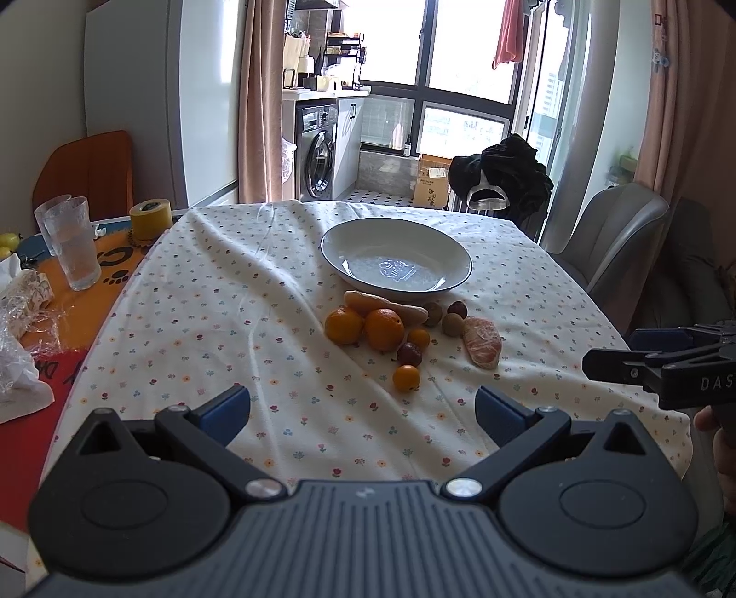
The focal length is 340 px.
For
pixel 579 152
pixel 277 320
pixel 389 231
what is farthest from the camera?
pixel 579 152

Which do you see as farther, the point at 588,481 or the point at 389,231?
the point at 389,231

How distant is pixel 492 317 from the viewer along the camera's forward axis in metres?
0.423

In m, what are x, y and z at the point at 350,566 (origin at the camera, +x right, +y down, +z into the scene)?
(-0.002, 0.039, 0.041)

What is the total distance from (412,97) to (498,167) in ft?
5.740

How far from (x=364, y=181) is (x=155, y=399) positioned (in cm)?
299.0

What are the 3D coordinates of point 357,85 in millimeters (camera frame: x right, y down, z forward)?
(-49, -1857, 2446)

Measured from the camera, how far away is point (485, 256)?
1.830 ft

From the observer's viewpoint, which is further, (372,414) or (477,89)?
(477,89)

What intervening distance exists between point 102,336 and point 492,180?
139.2 centimetres

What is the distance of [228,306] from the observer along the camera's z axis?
38.6cm

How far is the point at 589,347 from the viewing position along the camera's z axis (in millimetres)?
390

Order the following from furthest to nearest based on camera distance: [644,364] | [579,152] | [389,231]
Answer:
[579,152]
[389,231]
[644,364]

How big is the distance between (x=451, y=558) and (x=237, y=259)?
1.540ft

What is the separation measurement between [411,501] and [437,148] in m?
3.140

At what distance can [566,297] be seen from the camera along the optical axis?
1.584ft

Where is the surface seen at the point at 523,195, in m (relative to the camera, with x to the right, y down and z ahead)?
(0.644, -0.448, 1.218)

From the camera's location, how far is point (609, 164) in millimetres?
1097

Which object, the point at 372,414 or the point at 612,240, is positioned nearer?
the point at 372,414

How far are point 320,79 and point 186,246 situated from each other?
6.041 feet

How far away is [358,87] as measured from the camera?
2.449 metres

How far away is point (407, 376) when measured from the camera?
0.309 meters

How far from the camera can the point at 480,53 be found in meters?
2.099
